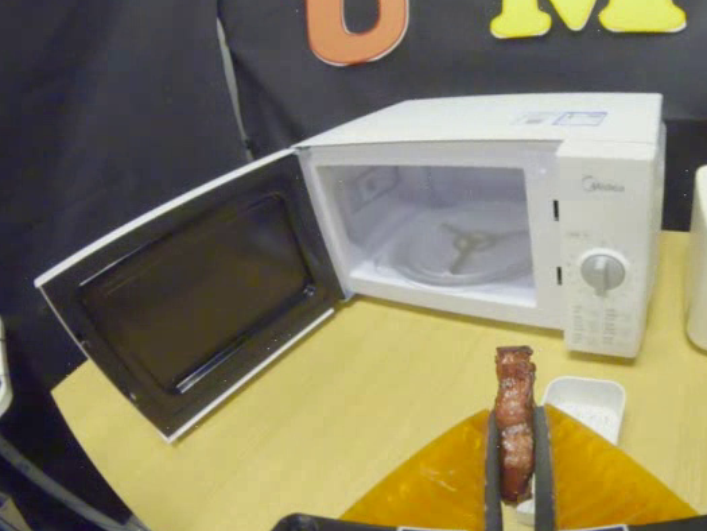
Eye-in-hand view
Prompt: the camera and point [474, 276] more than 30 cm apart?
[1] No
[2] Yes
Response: 2

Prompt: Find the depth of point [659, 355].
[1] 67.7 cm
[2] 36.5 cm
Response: 2

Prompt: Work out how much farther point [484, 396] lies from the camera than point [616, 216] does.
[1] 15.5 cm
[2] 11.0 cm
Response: 2

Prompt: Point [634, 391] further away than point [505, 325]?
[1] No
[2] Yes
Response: 1

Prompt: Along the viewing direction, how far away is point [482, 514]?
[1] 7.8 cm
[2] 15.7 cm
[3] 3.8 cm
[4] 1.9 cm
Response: 1

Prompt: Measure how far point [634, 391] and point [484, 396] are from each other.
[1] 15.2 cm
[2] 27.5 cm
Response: 1

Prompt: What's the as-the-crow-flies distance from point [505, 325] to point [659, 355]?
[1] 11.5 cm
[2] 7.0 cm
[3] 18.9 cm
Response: 3

